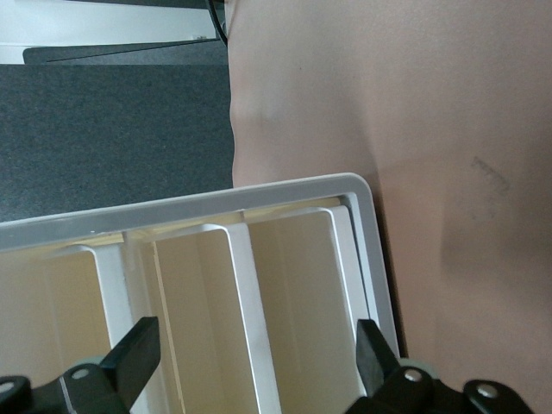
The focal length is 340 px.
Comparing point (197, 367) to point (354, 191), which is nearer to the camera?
point (197, 367)

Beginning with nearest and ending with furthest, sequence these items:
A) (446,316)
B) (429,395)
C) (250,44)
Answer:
(429,395) → (446,316) → (250,44)

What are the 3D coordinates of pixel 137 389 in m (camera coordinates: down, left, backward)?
(0.069, 0.054, -0.127)

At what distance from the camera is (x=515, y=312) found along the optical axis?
13.5cm

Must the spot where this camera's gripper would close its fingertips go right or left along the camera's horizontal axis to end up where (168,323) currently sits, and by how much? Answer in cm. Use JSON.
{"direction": "left", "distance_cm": 4.8}

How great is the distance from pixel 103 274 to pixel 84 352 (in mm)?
110

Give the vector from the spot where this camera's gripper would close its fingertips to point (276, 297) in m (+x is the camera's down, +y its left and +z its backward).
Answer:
(-0.012, -0.009, -0.031)

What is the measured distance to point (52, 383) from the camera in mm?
106

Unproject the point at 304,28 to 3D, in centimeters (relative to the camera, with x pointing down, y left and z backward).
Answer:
(-15.2, -2.2, -27.7)

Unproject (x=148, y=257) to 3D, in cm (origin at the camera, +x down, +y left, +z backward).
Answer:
(2.4, 6.8, -17.4)

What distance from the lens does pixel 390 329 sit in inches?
8.11

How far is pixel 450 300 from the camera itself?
0.550 ft

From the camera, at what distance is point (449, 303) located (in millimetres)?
169

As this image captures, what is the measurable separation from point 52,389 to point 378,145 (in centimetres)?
19.3

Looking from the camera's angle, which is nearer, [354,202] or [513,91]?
[513,91]

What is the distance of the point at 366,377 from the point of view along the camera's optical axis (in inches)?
5.19

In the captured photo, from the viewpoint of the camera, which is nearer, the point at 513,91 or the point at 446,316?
the point at 513,91

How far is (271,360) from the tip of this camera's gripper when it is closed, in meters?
0.03

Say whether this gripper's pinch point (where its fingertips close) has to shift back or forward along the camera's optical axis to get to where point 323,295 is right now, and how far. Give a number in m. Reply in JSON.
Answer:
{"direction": "forward", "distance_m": 0.045}

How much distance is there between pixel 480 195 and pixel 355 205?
0.07 m

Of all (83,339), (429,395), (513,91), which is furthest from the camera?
(83,339)

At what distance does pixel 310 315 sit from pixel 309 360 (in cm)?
2.7

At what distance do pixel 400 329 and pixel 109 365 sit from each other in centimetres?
16.7

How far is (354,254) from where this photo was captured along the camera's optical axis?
0.21 metres

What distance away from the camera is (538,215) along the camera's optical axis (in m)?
0.12

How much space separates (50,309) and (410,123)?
245 mm

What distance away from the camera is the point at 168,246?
178 millimetres
